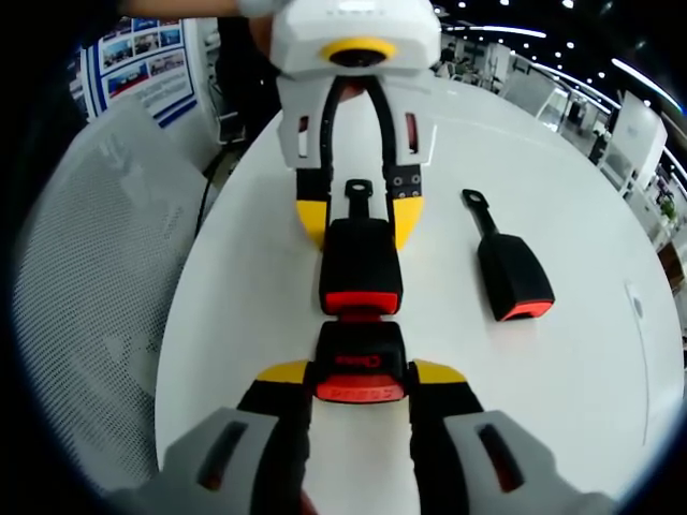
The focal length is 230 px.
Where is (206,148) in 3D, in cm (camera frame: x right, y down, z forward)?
(-128.7, -102.1, 154.2)

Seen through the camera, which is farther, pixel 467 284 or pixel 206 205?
pixel 206 205

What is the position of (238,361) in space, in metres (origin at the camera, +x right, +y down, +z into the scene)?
(-0.073, 0.064, 0.126)

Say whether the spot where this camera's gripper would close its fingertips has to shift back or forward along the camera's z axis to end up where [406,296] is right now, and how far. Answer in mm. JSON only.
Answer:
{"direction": "forward", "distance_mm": 28}

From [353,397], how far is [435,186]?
224mm

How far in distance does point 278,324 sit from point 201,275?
0.09m

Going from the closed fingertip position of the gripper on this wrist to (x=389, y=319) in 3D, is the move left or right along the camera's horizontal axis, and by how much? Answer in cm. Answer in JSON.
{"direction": "right", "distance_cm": 2.1}

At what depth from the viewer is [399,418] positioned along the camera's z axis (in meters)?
0.11

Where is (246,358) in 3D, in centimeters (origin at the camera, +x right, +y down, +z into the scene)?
(-6.8, 6.3, 12.7)

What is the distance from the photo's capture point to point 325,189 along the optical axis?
13.9 cm

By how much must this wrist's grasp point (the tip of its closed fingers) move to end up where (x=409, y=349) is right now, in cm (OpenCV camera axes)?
(3.3, -0.8, 0.7)

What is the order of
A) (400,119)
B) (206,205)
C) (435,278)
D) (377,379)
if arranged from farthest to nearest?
(206,205)
(435,278)
(400,119)
(377,379)

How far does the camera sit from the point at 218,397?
0.11 meters

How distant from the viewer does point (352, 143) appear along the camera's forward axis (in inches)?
11.61

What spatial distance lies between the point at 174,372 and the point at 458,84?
5.472 ft

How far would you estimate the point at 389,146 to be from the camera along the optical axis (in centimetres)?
12.8

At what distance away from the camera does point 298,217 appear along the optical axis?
0.20 meters

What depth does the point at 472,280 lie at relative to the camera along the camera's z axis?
0.16m

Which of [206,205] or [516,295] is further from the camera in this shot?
[206,205]

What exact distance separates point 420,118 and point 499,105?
3.453 ft

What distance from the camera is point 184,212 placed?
0.20 meters

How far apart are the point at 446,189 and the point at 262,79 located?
91.8 cm

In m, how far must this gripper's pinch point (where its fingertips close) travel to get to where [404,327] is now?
0.04

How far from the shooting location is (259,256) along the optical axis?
17.6 centimetres

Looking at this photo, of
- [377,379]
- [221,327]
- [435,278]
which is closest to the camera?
[377,379]

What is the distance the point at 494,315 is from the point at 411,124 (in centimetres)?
14.4
